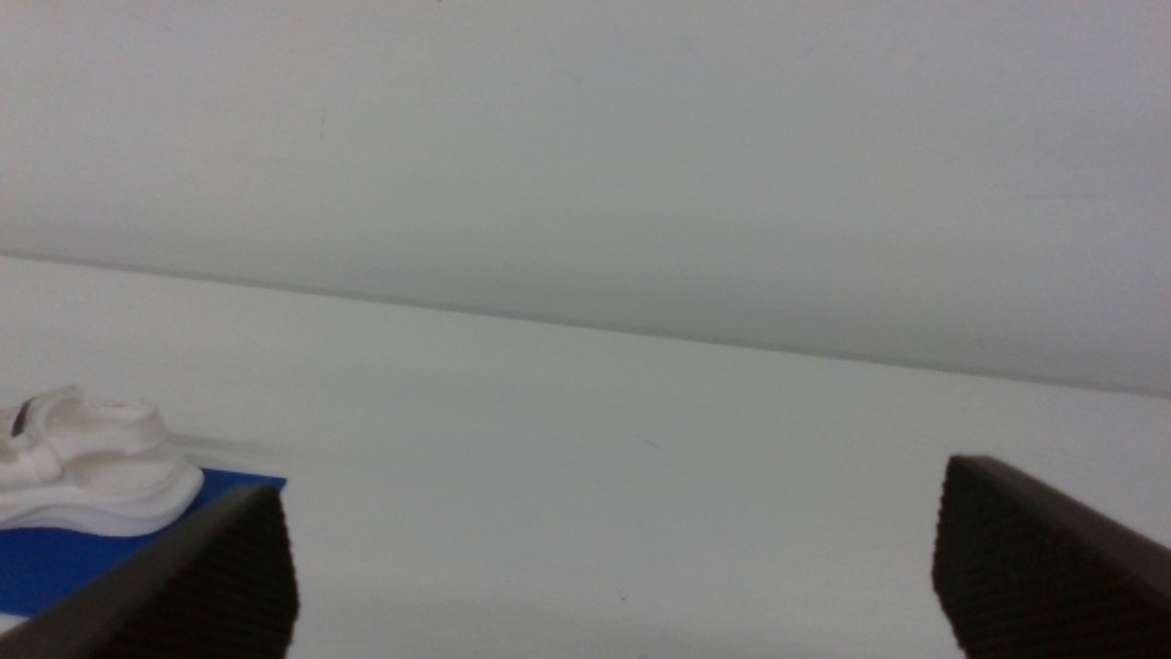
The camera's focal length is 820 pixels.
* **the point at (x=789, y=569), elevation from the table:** 0.0 centimeters
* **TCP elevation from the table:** 19.0 centimeters
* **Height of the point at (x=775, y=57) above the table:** 19.9 centimeters
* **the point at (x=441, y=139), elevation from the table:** 11.1 centimeters
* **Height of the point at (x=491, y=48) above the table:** 18.0 centimeters
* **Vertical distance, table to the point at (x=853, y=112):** 17.0 centimeters
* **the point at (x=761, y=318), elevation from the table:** 0.0 centimeters
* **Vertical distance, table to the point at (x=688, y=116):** 15.2 centimeters
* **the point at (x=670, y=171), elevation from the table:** 11.0 centimeters
